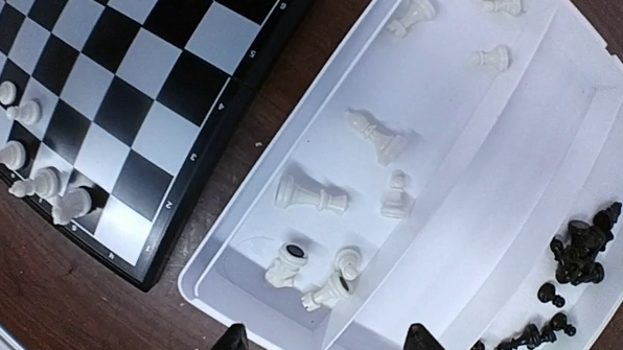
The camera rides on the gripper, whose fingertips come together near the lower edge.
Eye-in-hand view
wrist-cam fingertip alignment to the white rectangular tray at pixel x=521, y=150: 5.1 in right / 0.2 in up
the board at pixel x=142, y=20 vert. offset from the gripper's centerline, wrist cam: 3.4 in up
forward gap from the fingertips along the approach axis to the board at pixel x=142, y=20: 5.2 in
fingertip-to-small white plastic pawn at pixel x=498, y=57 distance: 7.3 in
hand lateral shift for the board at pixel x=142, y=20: 4.2 in left
